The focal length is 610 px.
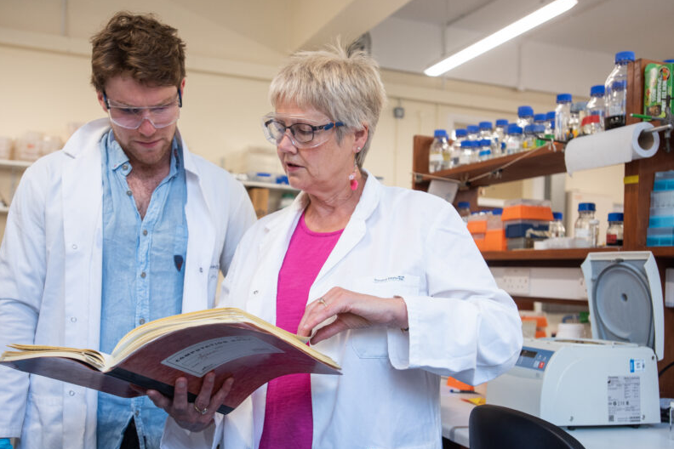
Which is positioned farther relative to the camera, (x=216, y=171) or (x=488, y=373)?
(x=216, y=171)

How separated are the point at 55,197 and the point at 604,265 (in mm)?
1770

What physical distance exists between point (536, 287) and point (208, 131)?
144 inches

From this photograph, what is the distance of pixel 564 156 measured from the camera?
2.36m

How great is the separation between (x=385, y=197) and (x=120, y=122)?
0.64 m

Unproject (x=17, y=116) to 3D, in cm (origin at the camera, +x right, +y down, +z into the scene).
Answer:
(-264, -89, 490)

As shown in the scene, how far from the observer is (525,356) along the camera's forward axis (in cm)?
186

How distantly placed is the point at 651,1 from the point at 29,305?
625cm

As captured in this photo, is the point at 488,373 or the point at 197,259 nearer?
the point at 488,373

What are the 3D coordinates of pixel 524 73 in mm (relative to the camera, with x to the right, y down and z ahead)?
(2098, -1692, 6958)

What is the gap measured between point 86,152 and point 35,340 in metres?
0.47

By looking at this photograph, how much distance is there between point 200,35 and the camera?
18.4 ft

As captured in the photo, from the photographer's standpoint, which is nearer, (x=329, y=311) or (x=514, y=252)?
(x=329, y=311)

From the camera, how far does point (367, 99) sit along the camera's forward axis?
1.34 meters

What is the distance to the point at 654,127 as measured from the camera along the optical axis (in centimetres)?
192

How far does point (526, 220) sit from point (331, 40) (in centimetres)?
312

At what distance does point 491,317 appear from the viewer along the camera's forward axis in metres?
1.14

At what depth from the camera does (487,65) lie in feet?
22.2

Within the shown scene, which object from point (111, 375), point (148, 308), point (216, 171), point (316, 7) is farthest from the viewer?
point (316, 7)

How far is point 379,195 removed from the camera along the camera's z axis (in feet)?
4.59

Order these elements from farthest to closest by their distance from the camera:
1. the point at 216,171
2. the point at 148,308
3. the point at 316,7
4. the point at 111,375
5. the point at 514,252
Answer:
the point at 316,7 > the point at 514,252 > the point at 216,171 > the point at 148,308 > the point at 111,375

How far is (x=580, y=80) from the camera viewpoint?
7.20m

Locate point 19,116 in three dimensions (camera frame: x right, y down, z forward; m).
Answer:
(-2.63, -0.89, 4.91)
